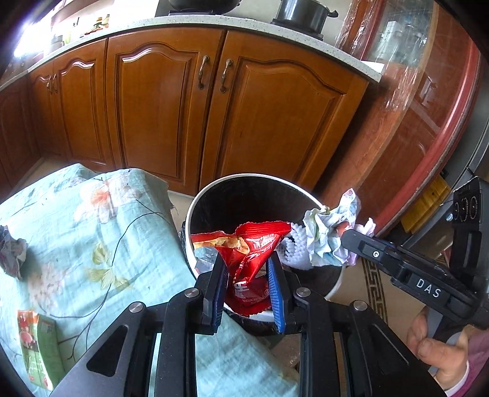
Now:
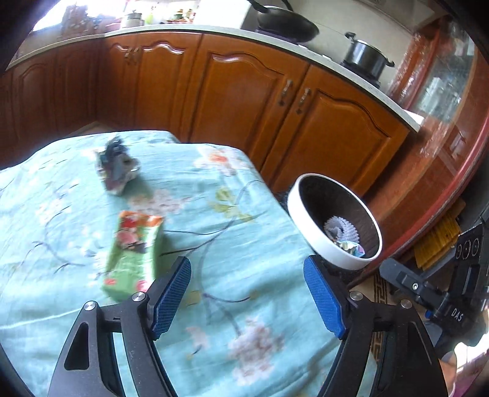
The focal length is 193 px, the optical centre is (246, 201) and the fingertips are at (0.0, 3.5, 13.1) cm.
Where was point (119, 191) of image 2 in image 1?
[19, 277]
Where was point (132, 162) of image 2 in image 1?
[19, 241]
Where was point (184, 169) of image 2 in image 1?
[66, 227]
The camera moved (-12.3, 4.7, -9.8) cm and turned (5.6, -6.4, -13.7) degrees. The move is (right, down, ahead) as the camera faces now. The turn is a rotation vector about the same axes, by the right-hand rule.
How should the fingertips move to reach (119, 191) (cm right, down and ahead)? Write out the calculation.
Match in image 1: (19, 277)
Lens distortion: too large to triangulate
Depth by eye ≈ 19.9 cm
Right of the camera ≈ -15.5 cm
Down from the camera ≈ -1.2 cm
From the fingertips = (right, down, depth) − fingertips = (-15.5, -1.2, 19.9) − (0.0, 3.5, 13.1) = (-15.5, -4.7, 6.8) cm
Would the fingertips close on that exact spot? no
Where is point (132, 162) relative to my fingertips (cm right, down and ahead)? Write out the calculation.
Match in image 1: (19, 241)
Lens distortion: too large to triangulate
Depth by eye ≈ 21.0 cm
Right of the camera ≈ -14.4 cm
Down from the camera ≈ -5.0 cm
From the fingertips = (right, down, depth) − fingertips = (-14.4, -5.0, 21.0) − (0.0, 3.5, 13.1) = (-14.4, -8.5, 7.9) cm
Would the fingertips close on that exact spot? no
